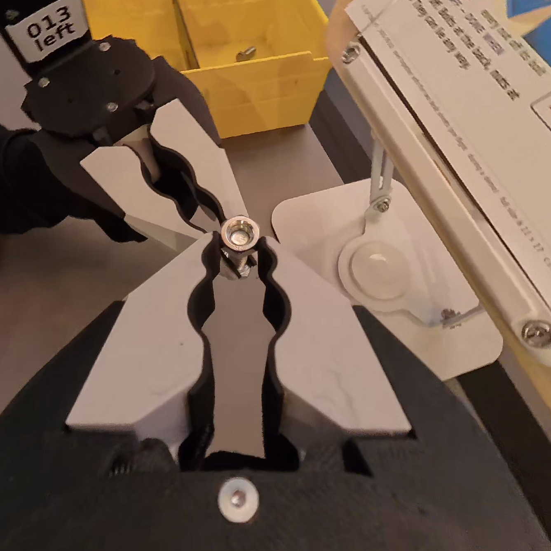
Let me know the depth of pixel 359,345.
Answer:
About 8.5 centimeters
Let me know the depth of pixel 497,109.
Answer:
About 18.5 centimeters
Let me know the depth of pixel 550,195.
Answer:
About 16.9 centimeters
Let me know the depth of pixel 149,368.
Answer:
About 7.2 centimeters
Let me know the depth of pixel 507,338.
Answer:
About 17.7 centimeters
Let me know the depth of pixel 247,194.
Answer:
About 38.2 centimeters
